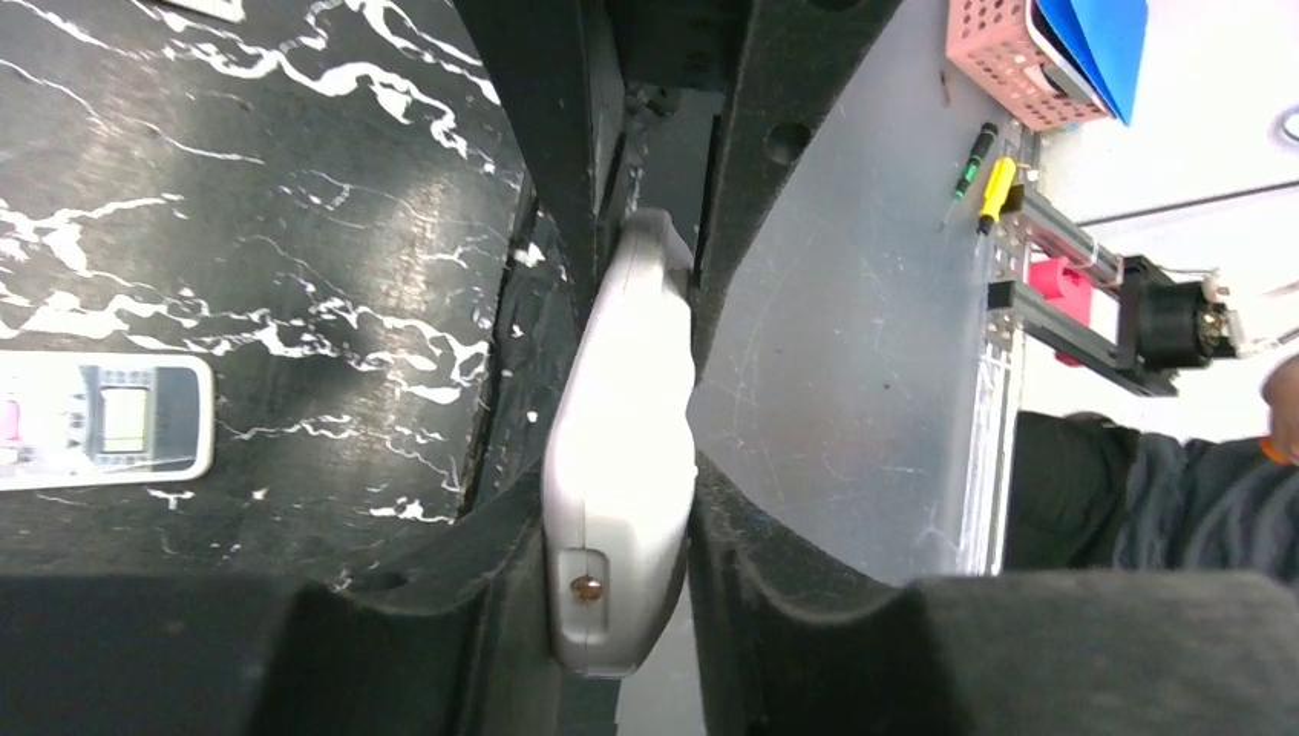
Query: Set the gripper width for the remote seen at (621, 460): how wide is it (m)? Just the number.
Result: 0.025
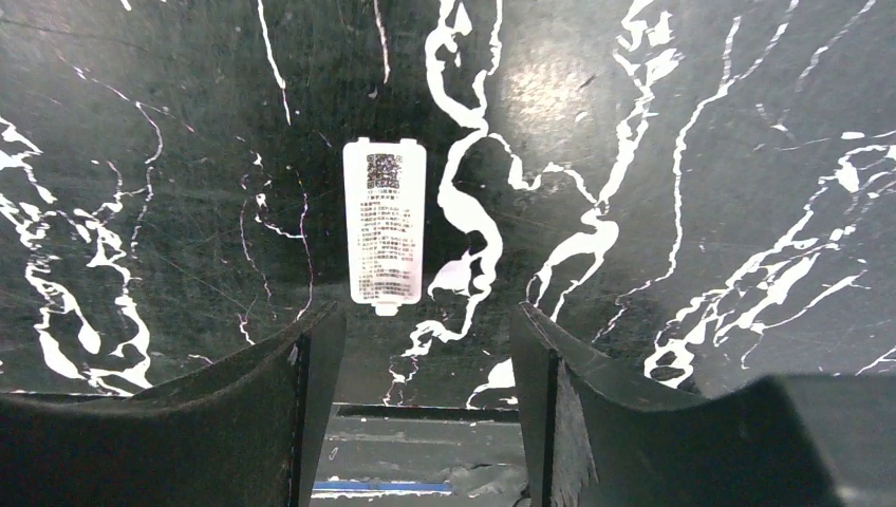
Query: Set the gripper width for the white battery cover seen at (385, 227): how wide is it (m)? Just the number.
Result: 0.025
